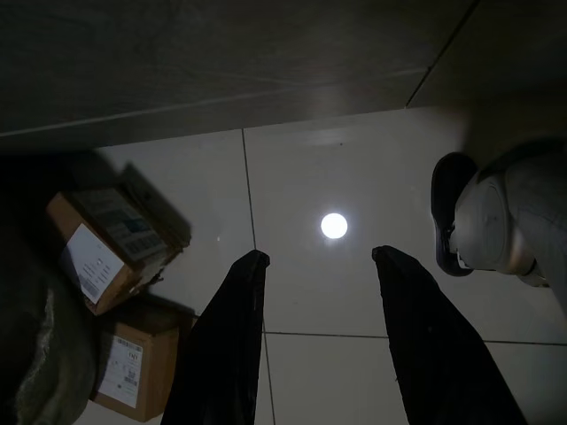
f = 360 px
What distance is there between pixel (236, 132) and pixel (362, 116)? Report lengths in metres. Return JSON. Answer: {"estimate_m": 0.23}
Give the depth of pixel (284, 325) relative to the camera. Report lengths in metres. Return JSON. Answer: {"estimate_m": 0.70}
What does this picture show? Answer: A dim view down past two dark gripper fingers to a pale, shiny tiled floor, with two labelled cardboard boxes on the left, a person's leg and dark shoe on the right, and a bright round spot of light in the middle.
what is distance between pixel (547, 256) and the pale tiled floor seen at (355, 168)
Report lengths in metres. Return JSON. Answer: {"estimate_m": 0.44}
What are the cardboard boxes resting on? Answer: The tiled floor
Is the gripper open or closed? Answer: Open
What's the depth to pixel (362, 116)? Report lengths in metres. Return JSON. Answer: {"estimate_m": 0.60}
